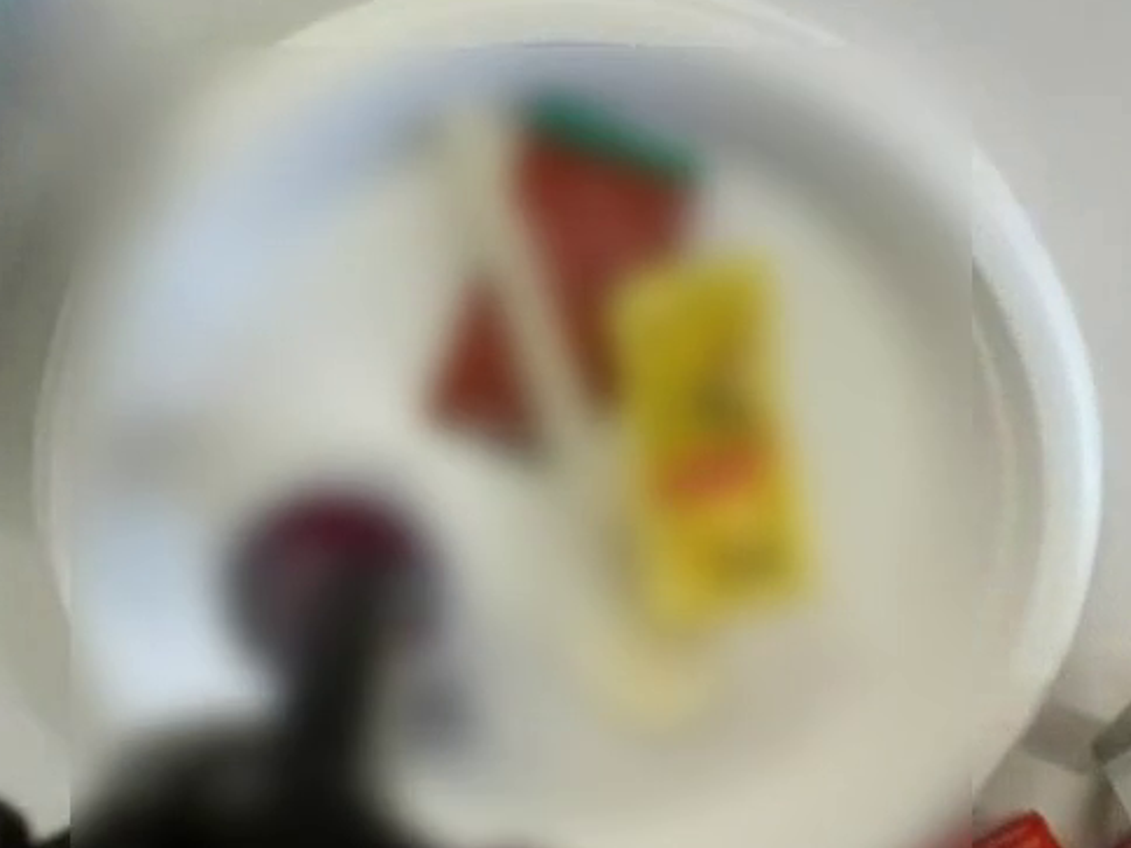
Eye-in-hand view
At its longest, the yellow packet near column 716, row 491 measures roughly 8.0 cm.
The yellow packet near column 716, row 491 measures 3.6 cm across.
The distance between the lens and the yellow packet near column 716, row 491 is 37.8 cm.
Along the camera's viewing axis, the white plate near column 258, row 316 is 36.9 cm out.
